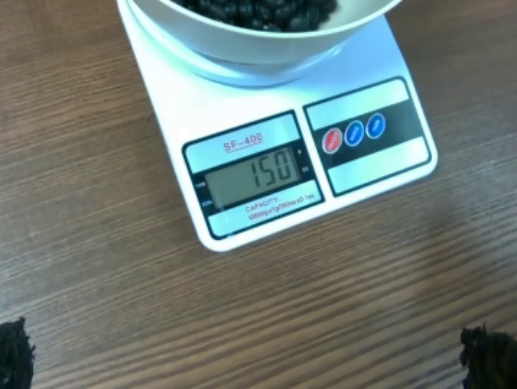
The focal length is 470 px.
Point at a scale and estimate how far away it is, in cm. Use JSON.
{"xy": [298, 139], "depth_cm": 26.7}
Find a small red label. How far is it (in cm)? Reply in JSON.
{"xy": [334, 135], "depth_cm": 27.1}
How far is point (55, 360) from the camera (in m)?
0.244
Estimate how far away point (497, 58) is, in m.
0.323
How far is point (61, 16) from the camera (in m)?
0.280
